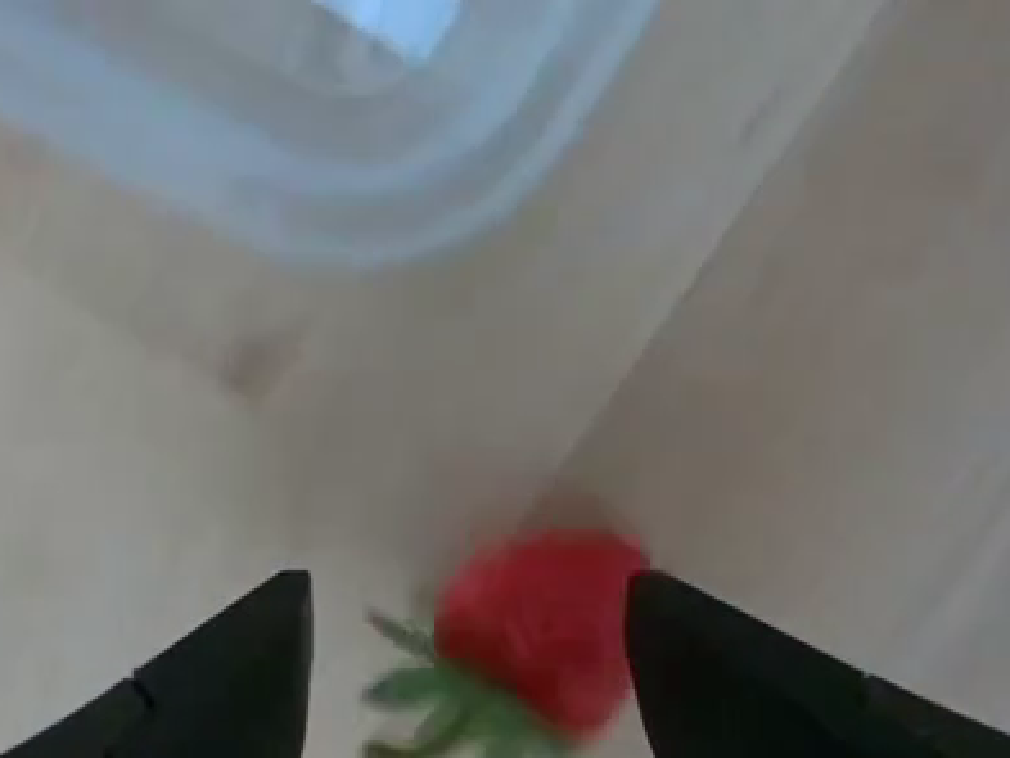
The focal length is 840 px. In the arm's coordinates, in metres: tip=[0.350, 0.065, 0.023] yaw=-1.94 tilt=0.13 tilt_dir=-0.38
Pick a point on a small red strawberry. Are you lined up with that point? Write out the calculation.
Small red strawberry: pixel (515, 679)
Spot straight below the gripper: (461, 548)
Offset right in the image: about 0.009 m
Offset up in the image: about -0.019 m
Image right, in the arm's axes = (cos(yaw), sin(yaw)) = (cos(-1.94), sin(-1.94)) = (-0.361, -0.933)
Image up, in the arm's axes = (-sin(yaw), cos(yaw)) = (0.933, -0.361)
Move = offset right * image right + offset up * image up = 0.009 * (-0.361, -0.933) + (-0.019) * (0.933, -0.361) = (-0.021, -0.002) m
Target = tip + move = (0.350, 0.065) + (-0.021, -0.002) = (0.329, 0.063) m
Length of the move = sqrt((-0.021)^2 + (-0.002)^2) = 0.021 m
Lined up (within 0.02 m)? 0.021 >= 0.02, so no
